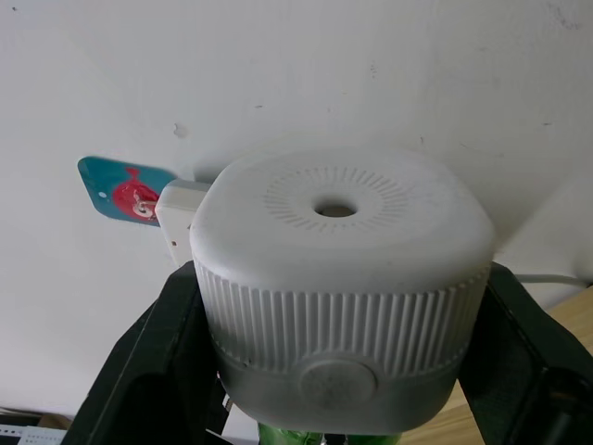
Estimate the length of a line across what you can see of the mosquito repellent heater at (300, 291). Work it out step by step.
Real size ≈ 5.2 cm
Edges: (200, 291), (484, 291)
Size in pixels = 484 − 200 = 284 px
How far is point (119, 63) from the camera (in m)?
0.216
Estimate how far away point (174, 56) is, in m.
0.208
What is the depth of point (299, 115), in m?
0.232
